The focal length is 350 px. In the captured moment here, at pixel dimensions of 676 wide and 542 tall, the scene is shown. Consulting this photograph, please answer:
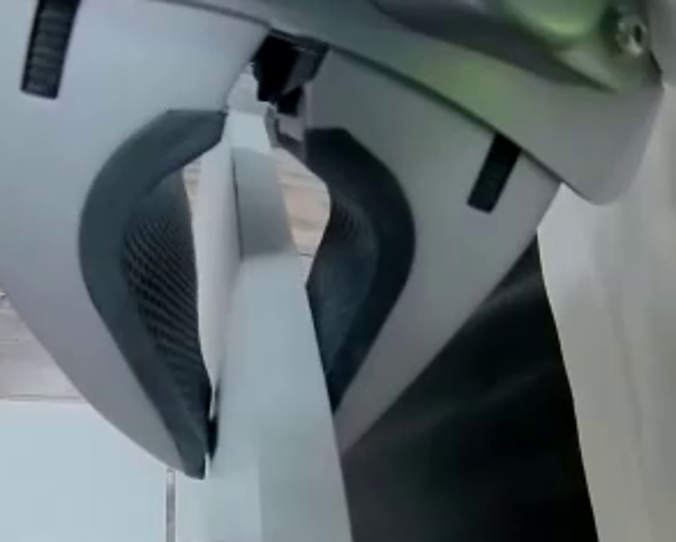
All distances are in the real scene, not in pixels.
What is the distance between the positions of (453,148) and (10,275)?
0.269ft

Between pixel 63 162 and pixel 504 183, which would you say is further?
pixel 504 183

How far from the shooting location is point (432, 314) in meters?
0.079

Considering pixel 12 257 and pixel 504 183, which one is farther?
pixel 504 183

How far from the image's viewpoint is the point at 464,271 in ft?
0.242

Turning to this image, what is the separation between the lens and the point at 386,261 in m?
0.072

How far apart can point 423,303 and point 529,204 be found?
1.14 inches

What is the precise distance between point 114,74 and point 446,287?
0.070 meters

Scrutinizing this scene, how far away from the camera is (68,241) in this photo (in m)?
0.049

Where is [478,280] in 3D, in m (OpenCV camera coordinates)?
(0.030, 0.001, 0.076)

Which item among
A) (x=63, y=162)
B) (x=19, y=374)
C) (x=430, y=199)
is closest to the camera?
(x=63, y=162)

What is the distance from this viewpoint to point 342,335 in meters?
0.081

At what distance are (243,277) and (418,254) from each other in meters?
0.042

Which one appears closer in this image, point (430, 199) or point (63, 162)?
point (63, 162)

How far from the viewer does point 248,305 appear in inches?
3.15

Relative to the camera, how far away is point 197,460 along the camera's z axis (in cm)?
8.0

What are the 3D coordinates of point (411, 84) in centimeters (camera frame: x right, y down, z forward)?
(1.2, -3.0, 5.7)

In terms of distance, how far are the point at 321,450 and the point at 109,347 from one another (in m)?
0.050

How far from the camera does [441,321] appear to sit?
80 millimetres

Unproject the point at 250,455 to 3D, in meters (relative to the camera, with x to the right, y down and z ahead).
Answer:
(-0.016, 0.035, 0.058)

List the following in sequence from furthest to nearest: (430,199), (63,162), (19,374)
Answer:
(19,374) → (430,199) → (63,162)

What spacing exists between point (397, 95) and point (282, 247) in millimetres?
53

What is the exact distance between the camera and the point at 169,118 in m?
0.050
